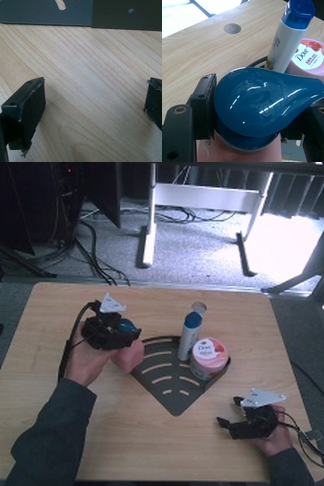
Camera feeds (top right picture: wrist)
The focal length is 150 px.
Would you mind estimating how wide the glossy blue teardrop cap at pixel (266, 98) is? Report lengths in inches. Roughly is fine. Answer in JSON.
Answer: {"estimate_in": 2}
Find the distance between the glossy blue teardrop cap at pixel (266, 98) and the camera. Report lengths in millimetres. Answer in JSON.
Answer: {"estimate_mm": 73}
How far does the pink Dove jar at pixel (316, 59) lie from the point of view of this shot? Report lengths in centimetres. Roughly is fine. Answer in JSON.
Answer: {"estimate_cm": 26}
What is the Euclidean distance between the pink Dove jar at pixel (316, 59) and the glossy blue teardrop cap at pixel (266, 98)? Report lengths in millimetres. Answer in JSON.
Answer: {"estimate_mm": 240}
